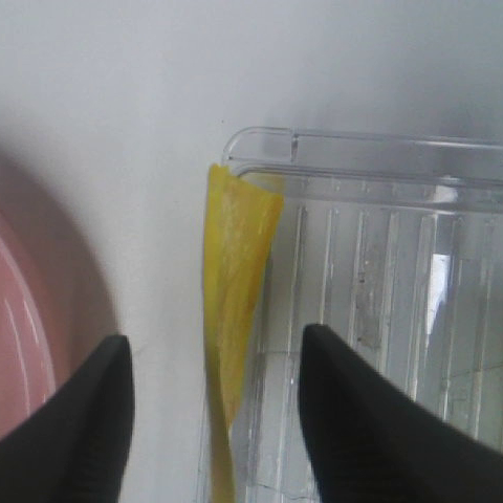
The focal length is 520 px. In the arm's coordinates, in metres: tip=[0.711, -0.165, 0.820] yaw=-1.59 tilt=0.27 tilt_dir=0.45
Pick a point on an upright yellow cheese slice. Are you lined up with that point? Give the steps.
Upright yellow cheese slice: at (238, 262)
Spot straight below the gripper: (211, 351)
Gap right in the picture ≈ 0.005 m
Gap up in the picture ≈ 0.019 m
Picture right, in the arm's axes = (cos(yaw), sin(yaw)) = (cos(-1.59), sin(-1.59)) = (-0.019, -1.000)
Picture up, in the arm's axes = (-sin(yaw), cos(yaw)) = (1.000, -0.019)
Move = gap right * picture right + gap up * picture up = 0.005 * (-0.019, -1.000) + 0.019 * (1.000, -0.019) = (0.019, -0.005) m
Target = tip + move = (0.711, -0.165) + (0.019, -0.005) = (0.730, -0.170) m
Length of the move = sqrt(0.019^2 + (-0.005)^2) = 0.01965 m
Lined up (within 0.02 m)? 0.01965 < 0.02, so yes
